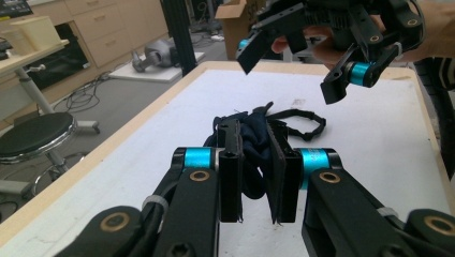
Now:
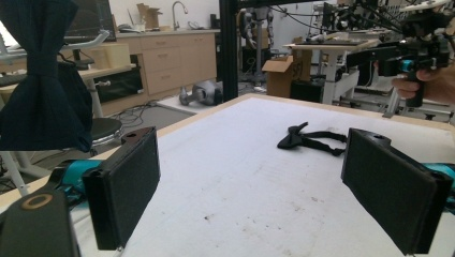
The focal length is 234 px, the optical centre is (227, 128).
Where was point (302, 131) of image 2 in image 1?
[268, 112]
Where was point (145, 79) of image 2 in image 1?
[87, 50]
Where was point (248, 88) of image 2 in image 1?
[205, 39]
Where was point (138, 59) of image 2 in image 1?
[72, 28]
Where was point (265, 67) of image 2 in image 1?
[218, 15]
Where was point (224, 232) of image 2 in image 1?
out of view
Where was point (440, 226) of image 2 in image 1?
hidden
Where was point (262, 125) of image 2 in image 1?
[224, 110]
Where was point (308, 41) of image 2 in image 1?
out of view
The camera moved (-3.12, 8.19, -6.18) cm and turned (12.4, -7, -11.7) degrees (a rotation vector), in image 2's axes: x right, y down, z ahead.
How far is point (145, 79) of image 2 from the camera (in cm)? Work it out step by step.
Same point in image 1: (87, 50)
Lens distortion: small
Without the rotation = (87, 50) rotated by (-12.4, 7, 11.7) degrees = (141, 85)
Parallax in y = 85 - 79 = 6 px, too small to triangulate
Depth ≈ 292.5 cm
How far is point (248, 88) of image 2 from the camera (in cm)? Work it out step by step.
Same point in image 1: (205, 39)
Lens distortion: small
Without the rotation = (205, 39) rotated by (-12.4, 7, 11.7) degrees = (246, 93)
Parallax in y = 93 - 88 = 5 px, too small to triangulate
Depth ≈ 359.0 cm
